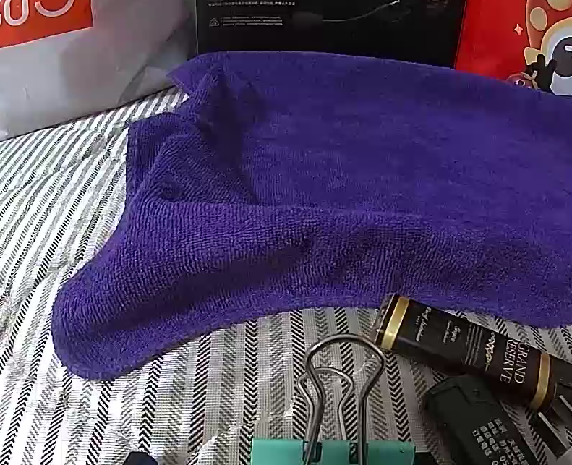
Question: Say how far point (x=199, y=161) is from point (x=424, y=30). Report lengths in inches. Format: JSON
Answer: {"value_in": 9.6}

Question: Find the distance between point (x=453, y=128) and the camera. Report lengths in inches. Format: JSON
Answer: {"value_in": 11.2}

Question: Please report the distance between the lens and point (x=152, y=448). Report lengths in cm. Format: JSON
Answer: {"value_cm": 11.3}

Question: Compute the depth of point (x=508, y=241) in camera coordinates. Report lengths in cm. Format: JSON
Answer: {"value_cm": 13.8}

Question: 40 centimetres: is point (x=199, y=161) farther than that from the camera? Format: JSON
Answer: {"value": false}

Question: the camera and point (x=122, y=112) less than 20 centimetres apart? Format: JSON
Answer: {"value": false}

